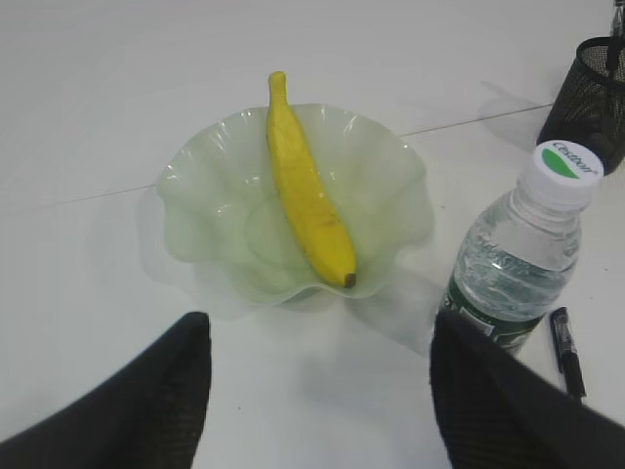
The plate at [196, 195] sits 403 millimetres from the camera.
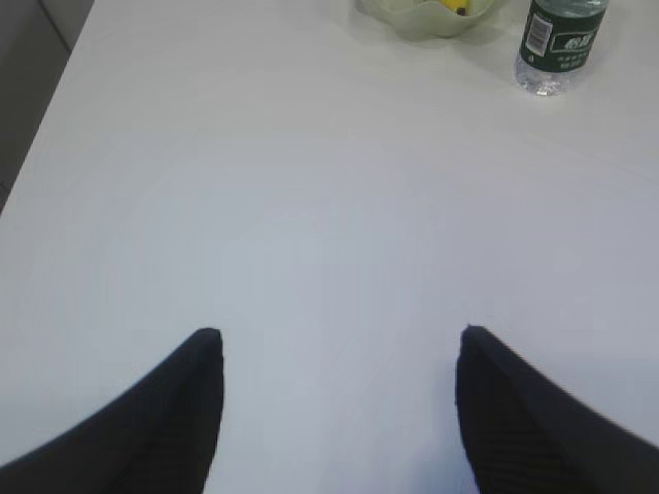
The point at [446, 453] sits 304 millimetres from the camera.
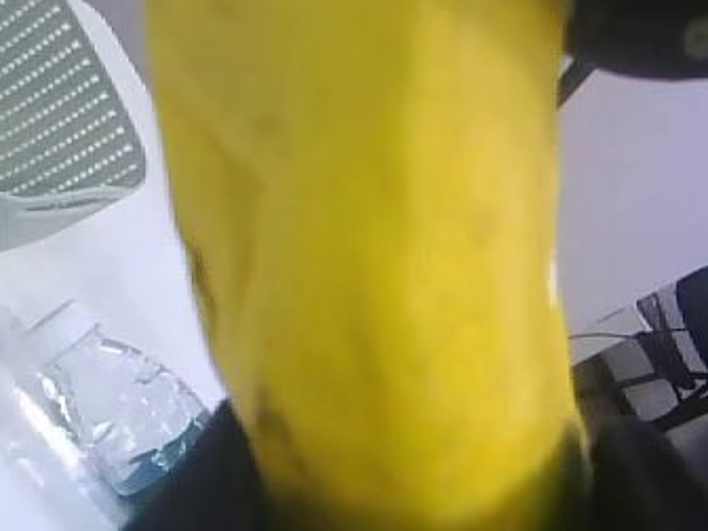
The point at [247, 321] sits 95 millimetres from the camera.
